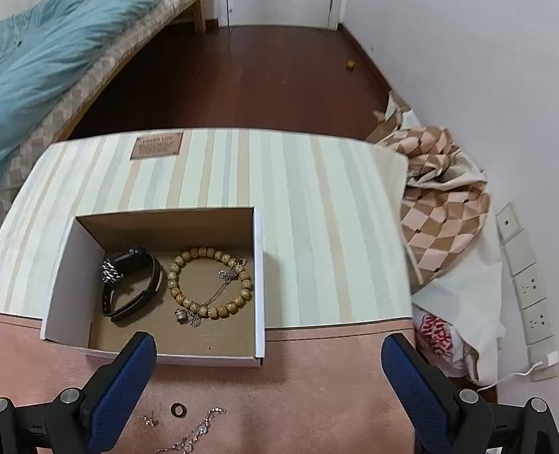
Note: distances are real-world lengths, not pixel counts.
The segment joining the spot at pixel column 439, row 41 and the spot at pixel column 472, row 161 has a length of 0.482 m.
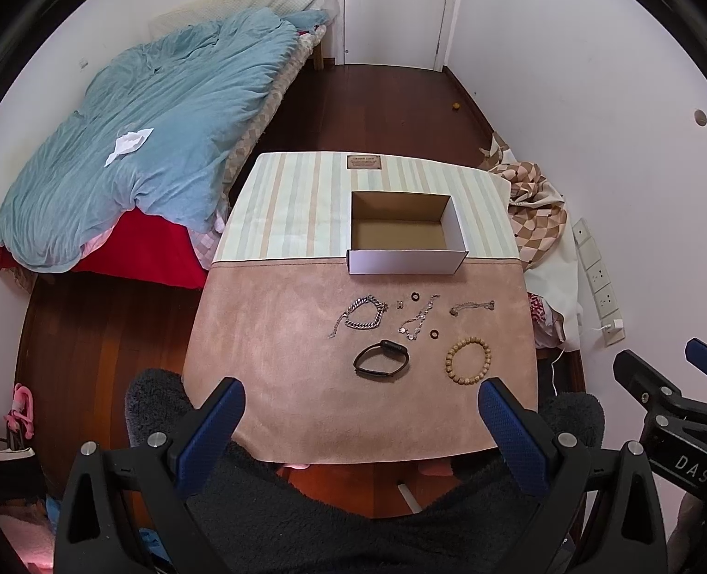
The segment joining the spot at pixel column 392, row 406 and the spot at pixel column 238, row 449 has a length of 0.221 m.
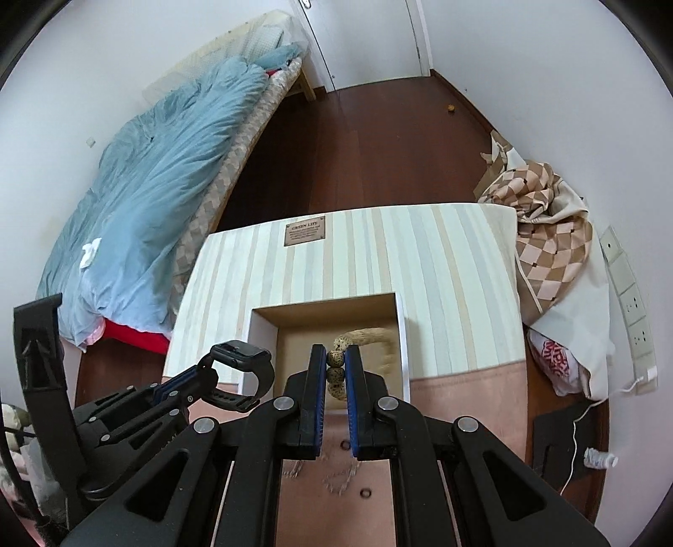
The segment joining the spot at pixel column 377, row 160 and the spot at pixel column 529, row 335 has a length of 1.025 m.
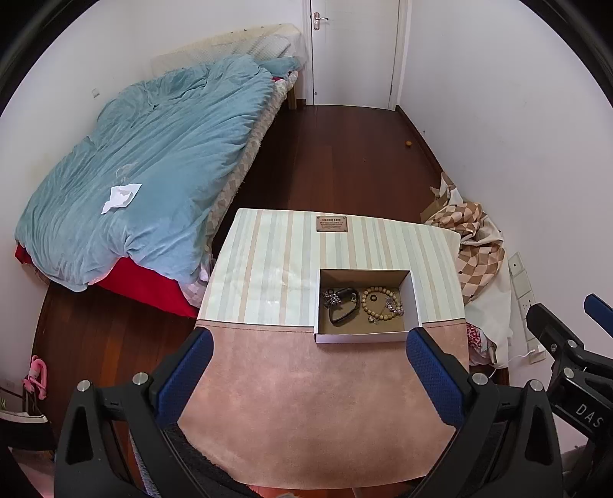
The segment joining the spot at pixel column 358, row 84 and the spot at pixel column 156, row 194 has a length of 2.251 m.
